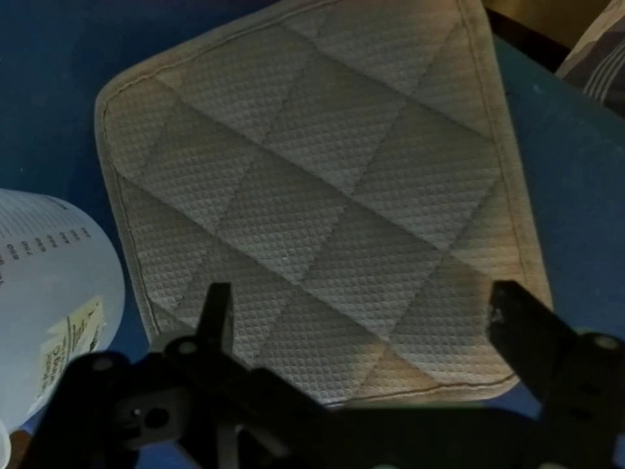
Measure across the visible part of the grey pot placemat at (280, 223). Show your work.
Physical size ~ 21.5 cm
Endpoints: (125, 259), (523, 168)
Apparent size = sqrt((523 - 125)**2 + (259 - 168)**2) = 408 px
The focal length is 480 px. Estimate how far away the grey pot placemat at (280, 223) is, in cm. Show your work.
Distance from the camera = focal length * physical size / apparent size = 480 * 21.5 / 408 = 25.3 cm
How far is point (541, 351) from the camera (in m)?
0.130
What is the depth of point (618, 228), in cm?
22.0
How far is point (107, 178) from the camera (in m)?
0.278
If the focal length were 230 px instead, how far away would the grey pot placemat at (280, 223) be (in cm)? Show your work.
Distance from the camera = focal length * physical size / apparent size = 230 * 21.5 / 408 = 12.1 cm
